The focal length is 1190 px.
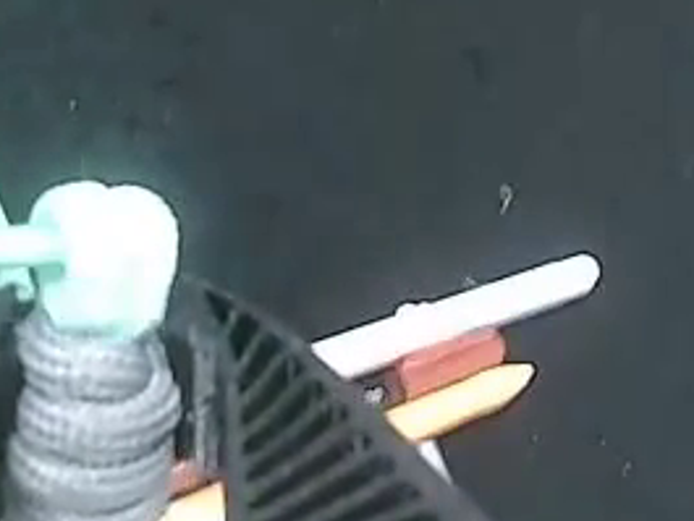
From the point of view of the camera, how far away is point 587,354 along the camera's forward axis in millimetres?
430

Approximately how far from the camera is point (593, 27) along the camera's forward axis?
18.14 inches

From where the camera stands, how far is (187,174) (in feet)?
1.217

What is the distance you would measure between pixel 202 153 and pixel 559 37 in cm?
15.4

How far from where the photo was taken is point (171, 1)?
38.0 cm

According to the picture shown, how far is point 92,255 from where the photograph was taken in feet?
0.366

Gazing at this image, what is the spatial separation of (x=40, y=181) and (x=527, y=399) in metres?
0.178

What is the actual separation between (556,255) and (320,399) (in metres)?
0.331

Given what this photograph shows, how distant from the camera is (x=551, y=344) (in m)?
0.424

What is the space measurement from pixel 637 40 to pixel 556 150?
6.4 cm

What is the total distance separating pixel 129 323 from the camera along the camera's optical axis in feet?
0.381

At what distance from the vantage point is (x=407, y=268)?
0.403 meters

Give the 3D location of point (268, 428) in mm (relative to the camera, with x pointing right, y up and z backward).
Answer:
(-7, -15, -106)

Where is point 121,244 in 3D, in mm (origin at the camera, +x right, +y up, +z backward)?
(-21, 1, -112)

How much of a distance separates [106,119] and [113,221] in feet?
0.842

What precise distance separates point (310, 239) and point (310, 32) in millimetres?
72

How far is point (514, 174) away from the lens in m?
0.431

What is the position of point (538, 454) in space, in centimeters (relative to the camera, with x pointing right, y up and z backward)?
(6.1, -6.2, -41.3)
